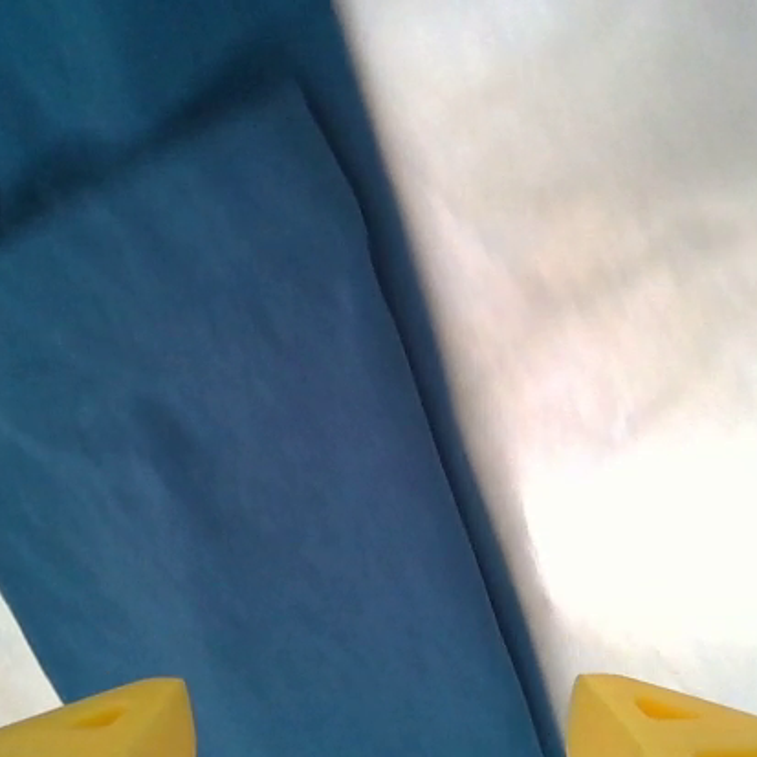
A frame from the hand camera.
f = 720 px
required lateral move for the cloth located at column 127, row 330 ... Left
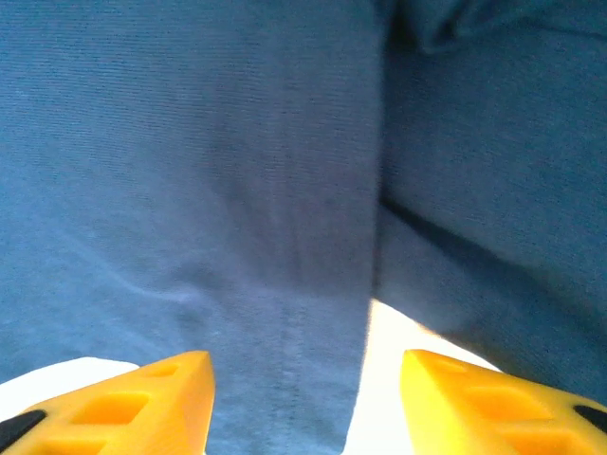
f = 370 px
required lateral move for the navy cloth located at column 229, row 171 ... Left
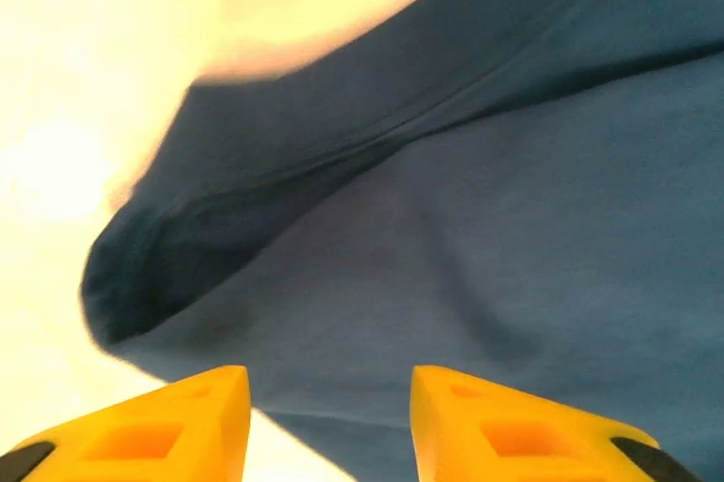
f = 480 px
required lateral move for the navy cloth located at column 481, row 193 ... Right
